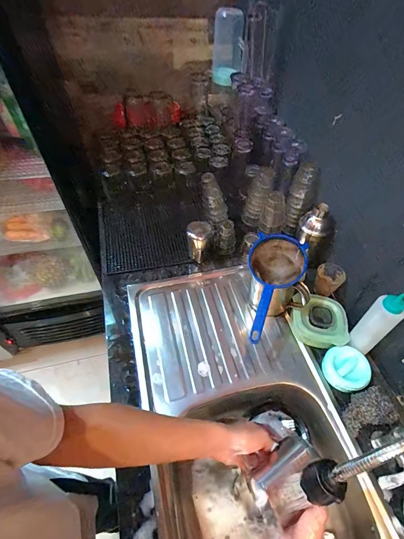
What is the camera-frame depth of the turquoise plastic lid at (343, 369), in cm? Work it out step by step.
Opposite edges: (321, 368), (371, 368)
Real span across the view ≈ 11.4 cm
Span in pixels = 371 − 321 = 50 px
Focal length ≈ 290 px
Distance = focal length × real span ÷ span in pixels = 290 × 11.4 ÷ 50 = 66.1 cm
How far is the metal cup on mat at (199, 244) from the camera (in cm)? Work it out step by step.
Opposite edges: (207, 222), (191, 259)
Real span across the view ≈ 11.5 cm
Span in pixels = √((207 − 191)² + (259 − 222)²) = 40 px
Distance = focal length × real span ÷ span in pixels = 290 × 11.5 ÷ 40 = 83.4 cm
